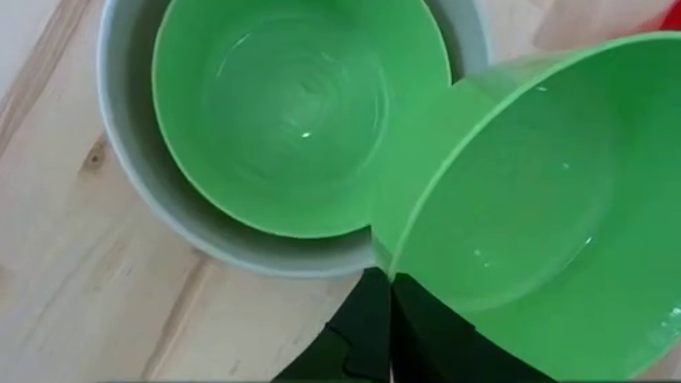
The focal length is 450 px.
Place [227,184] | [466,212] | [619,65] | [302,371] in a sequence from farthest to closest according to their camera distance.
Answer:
[227,184], [466,212], [619,65], [302,371]

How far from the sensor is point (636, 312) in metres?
0.15

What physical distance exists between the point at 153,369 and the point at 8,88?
155 millimetres

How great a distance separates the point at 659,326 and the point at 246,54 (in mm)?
197

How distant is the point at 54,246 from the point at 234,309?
94 mm

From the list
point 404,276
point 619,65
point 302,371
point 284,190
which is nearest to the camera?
point 302,371

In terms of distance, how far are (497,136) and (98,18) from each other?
0.20 m

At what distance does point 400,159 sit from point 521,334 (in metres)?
0.08

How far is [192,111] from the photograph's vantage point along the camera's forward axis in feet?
0.63

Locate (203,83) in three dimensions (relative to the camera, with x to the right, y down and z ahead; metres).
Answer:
(-0.061, -0.048, 0.200)

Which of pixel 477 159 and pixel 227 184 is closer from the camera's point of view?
pixel 477 159

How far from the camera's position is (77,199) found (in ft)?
0.72

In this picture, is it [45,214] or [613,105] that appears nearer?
[613,105]

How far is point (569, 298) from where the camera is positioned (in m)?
0.16

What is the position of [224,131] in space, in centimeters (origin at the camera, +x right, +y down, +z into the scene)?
(-5.3, -2.8, 20.8)

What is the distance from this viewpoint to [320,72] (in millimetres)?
217

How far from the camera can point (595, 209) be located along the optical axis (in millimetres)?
159

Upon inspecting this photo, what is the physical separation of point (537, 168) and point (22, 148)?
22.9 cm

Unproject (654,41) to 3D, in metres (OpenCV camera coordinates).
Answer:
(0.076, -0.036, 0.108)

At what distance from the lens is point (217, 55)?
203 mm

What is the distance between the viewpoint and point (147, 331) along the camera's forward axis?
22.8 centimetres

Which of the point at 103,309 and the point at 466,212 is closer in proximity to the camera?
the point at 466,212

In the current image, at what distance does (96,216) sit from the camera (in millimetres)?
222
